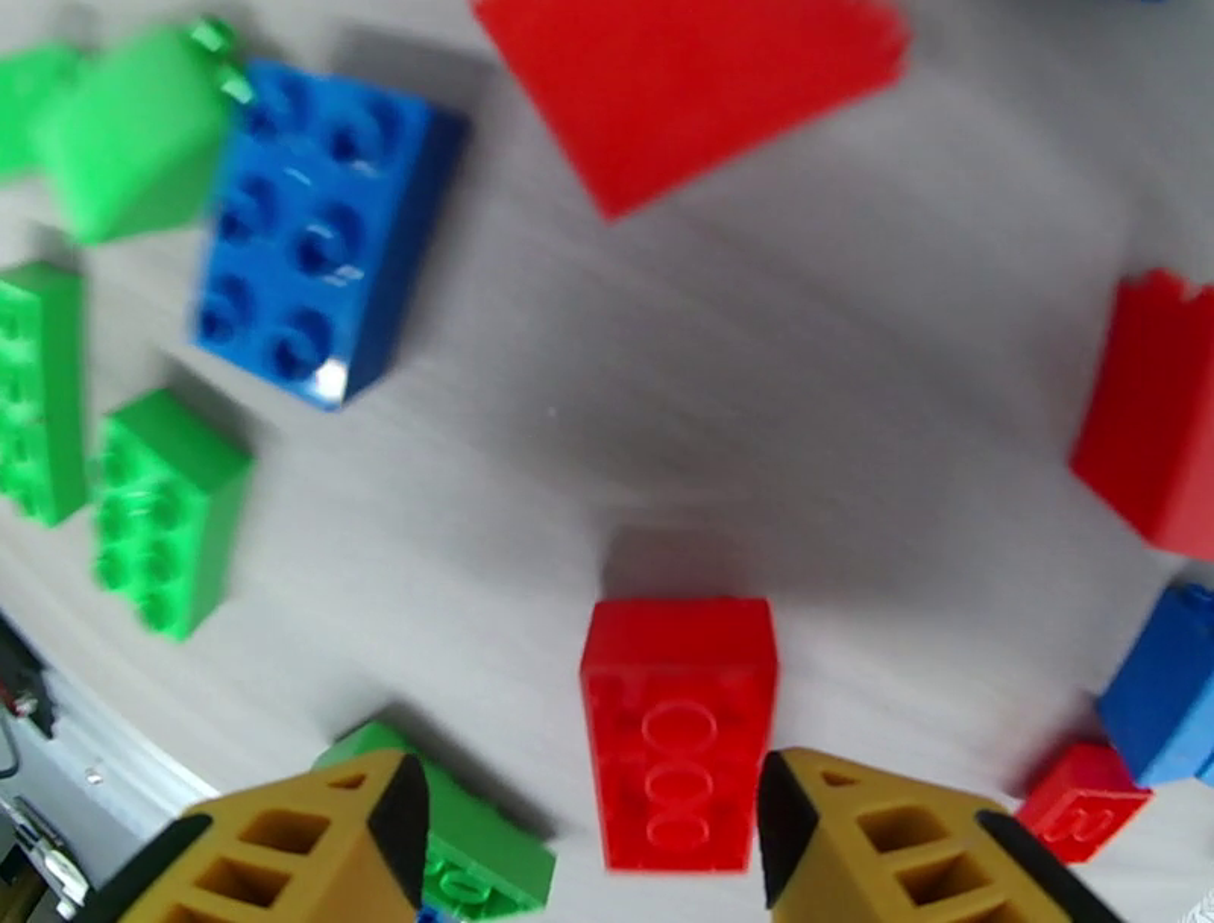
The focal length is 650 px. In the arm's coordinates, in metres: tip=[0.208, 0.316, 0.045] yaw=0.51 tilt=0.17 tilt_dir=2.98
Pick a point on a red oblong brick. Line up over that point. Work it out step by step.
Red oblong brick: at (680, 729)
Spot straight below the gripper: (622, 739)
Gap right in the image ~ 0.009 m
Gap up in the image ~ 0.004 m
Image right, in the arm's axes = (cos(yaw), sin(yaw)) = (cos(0.51), sin(0.51)) = (0.873, 0.488)
Image up, in the arm's axes = (-sin(yaw), cos(yaw)) = (-0.488, 0.873)
Move = gap right * image right + gap up * image up = 0.009 * (0.873, 0.488) + 0.004 * (-0.488, 0.873) = (0.006, 0.008) m
Target = tip + move = (0.208, 0.316) + (0.006, 0.008) = (0.214, 0.324) m
Length of the move = sqrt(0.006**2 + 0.008**2) = 0.010 m
Already lined up (within 0.02 m)? 0.010 < 0.02, so yes
